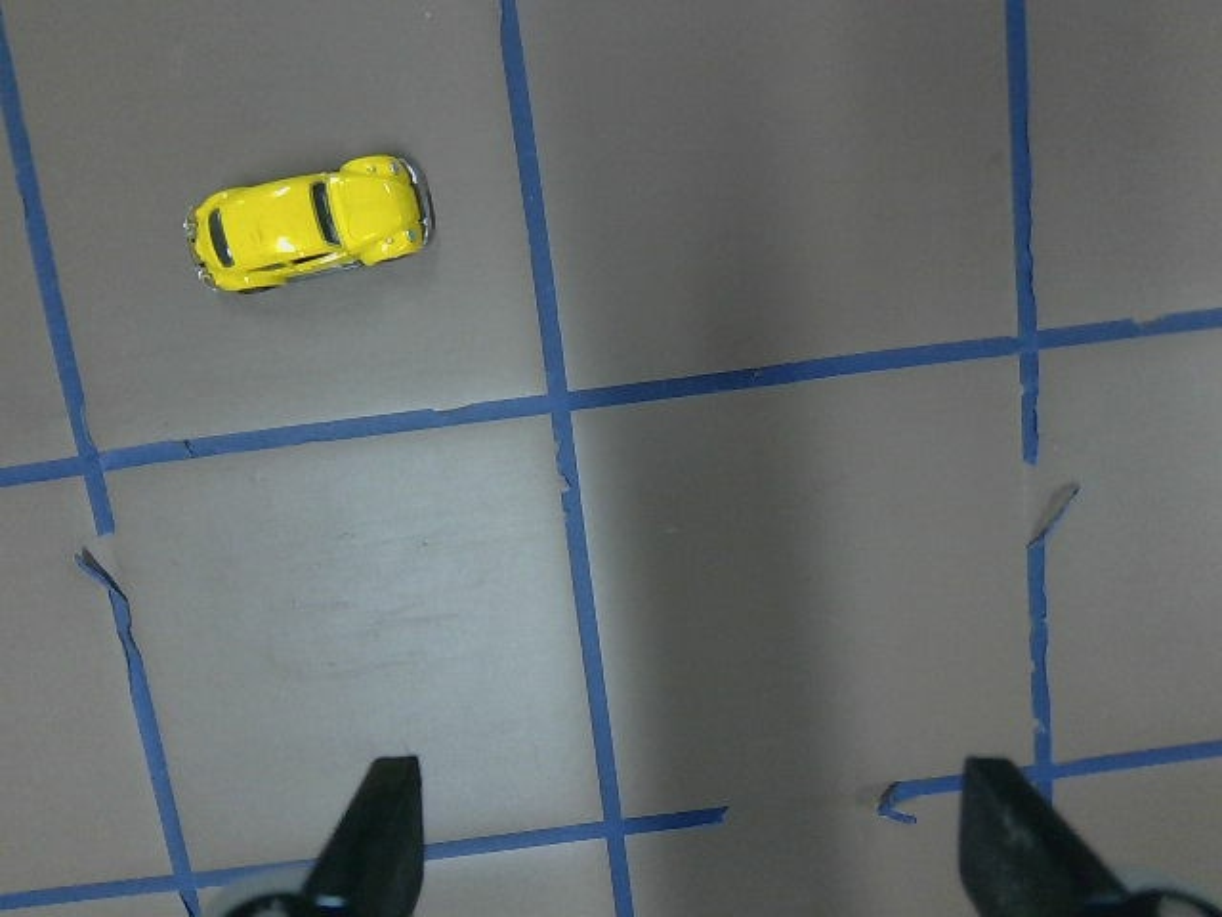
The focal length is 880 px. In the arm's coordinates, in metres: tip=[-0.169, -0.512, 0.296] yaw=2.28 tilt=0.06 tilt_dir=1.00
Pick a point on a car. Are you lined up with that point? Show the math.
Car: at (260, 237)
Where the gripper would land: (629, 475)
Offset right in the image ≈ -0.169 m
Offset up in the image ≈ 0.119 m
Image right, in the arm's axes = (cos(yaw), sin(yaw)) = (cos(2.28), sin(2.28)) = (-0.651, 0.759)
Image up, in the arm's axes = (-sin(yaw), cos(yaw)) = (-0.759, -0.651)
Move = offset right × image right + offset up × image up = -0.169 × (-0.651, 0.759) + 0.119 × (-0.759, -0.651) = (0.020, -0.206) m
Goal = tip + move = (-0.169, -0.512) + (0.020, -0.206) = (-0.149, -0.718) m
Distance to move = √(0.020² + (-0.206)²) = 0.207 m
Lined up (within 0.02 m)? 0.207 ≥ 0.02, so no
